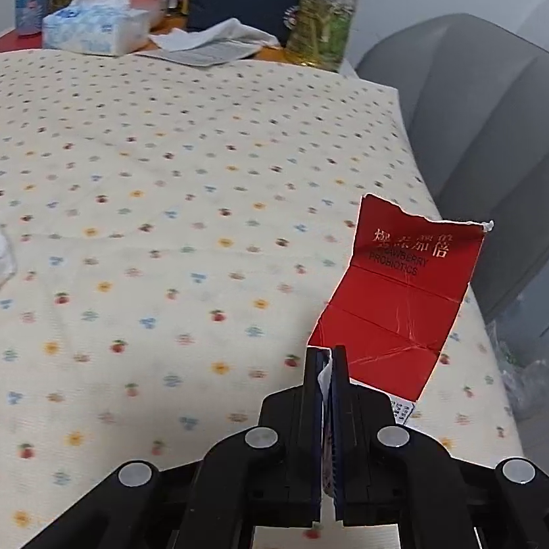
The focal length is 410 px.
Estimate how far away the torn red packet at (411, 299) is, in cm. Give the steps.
Physical span ≈ 4.2 cm
Edges: (345, 274), (455, 316)
Span in the image = √((455 - 345)² + (316 - 274)²) = 118 px
Distance from the camera = focal length × physical span / span in the image = 410 × 4.2 / 118 = 14.6 cm
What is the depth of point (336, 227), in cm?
29.0
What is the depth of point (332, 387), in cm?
10.1
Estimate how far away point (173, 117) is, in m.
0.350
